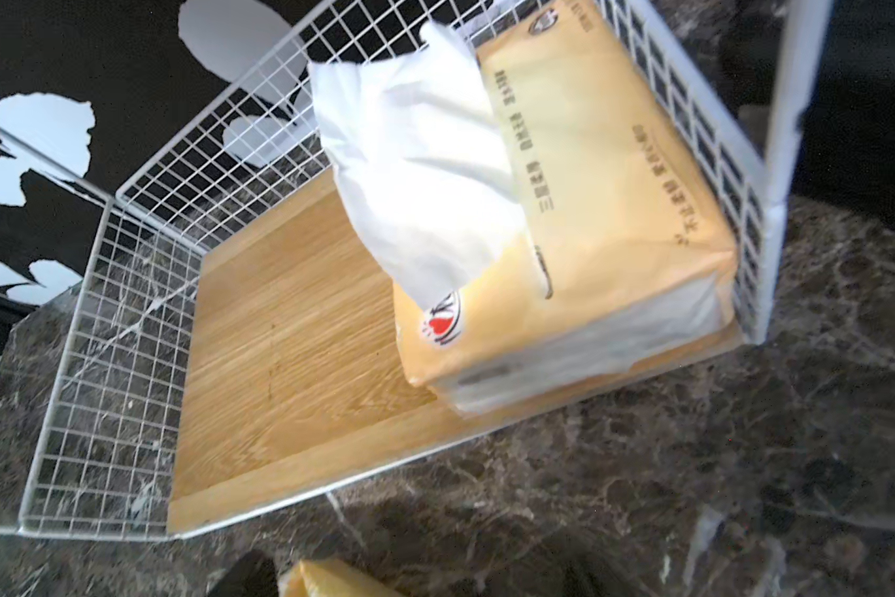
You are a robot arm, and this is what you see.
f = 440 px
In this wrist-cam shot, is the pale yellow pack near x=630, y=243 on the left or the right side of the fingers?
Right
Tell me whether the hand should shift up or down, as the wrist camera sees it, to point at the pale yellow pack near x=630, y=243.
Up
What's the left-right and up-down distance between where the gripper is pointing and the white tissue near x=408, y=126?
0.3 centimeters left, 7.4 centimeters up
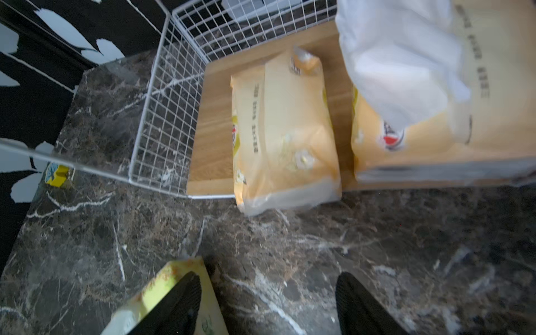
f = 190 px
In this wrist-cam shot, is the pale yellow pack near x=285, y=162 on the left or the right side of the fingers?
Right
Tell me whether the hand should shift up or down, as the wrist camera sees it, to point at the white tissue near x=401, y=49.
Up
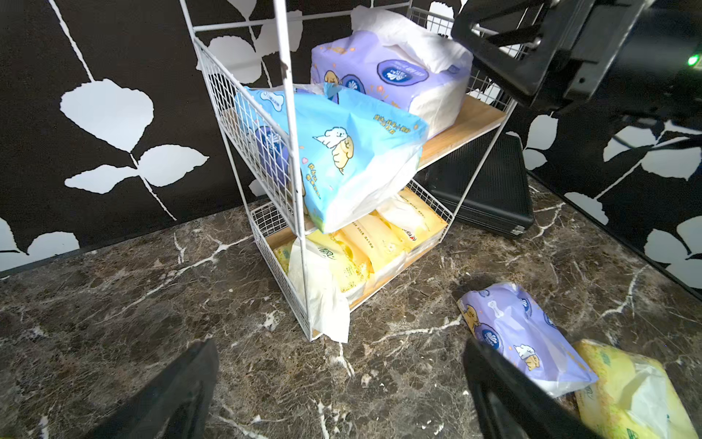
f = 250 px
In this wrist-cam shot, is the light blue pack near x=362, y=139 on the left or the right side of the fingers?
Right
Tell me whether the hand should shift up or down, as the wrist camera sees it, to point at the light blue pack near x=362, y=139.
Up
